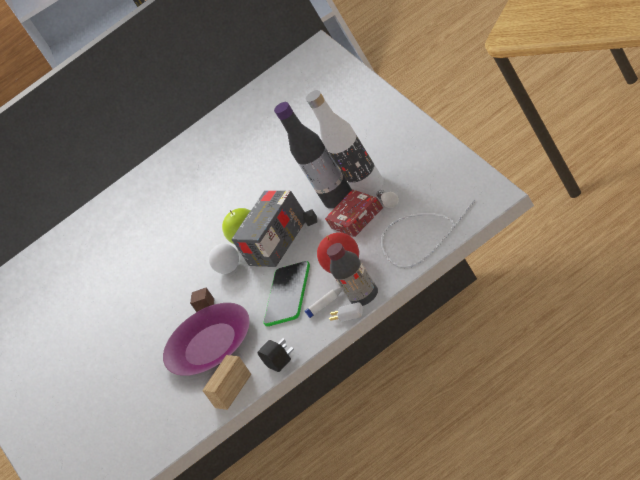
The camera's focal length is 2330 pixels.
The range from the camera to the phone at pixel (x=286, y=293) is 13.8 ft.
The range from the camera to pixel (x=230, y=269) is 14.2 ft.
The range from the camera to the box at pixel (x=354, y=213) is 13.9 ft.
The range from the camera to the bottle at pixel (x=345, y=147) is 13.9 ft.
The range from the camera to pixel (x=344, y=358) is 17.0 ft.
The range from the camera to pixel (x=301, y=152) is 14.0 ft.
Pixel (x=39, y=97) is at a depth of 15.2 ft.
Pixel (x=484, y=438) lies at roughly 15.9 ft from the camera.
